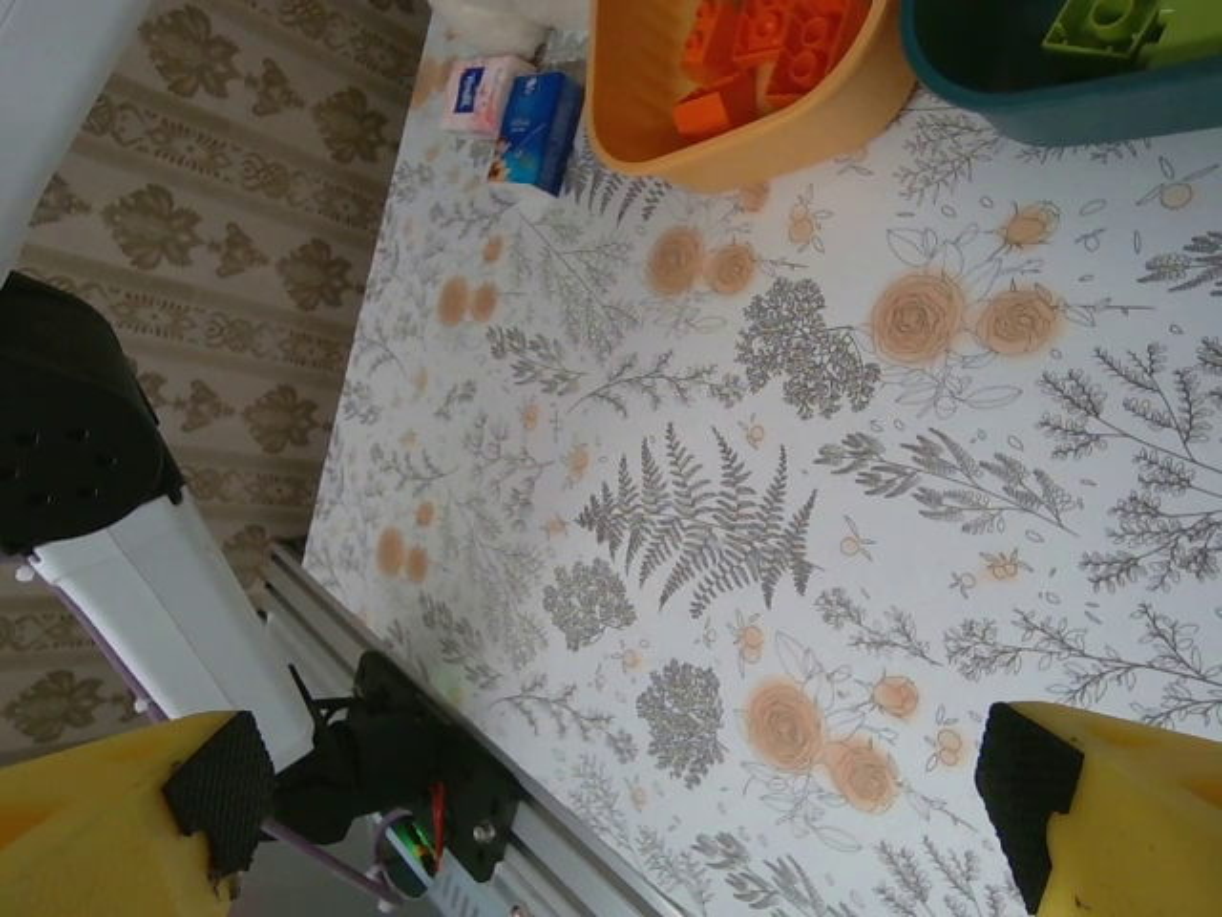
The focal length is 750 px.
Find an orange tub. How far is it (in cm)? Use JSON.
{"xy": [638, 81], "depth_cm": 40.5}
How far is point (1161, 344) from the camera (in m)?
0.262
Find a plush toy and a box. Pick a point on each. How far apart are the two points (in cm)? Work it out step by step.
Plush toy: at (499, 27), depth: about 50.5 cm
Box: at (545, 100), depth: about 47.6 cm
Offset across the image: about 7.3 cm
Depth offset = 50.5 - 47.6 = 2.9 cm
Total distance = sqrt(offset across the image^2 + depth offset^2) = sqrt(7.3^2 + 2.9^2) = 7.9 cm
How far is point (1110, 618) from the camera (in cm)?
26.3
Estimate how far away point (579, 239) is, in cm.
47.8
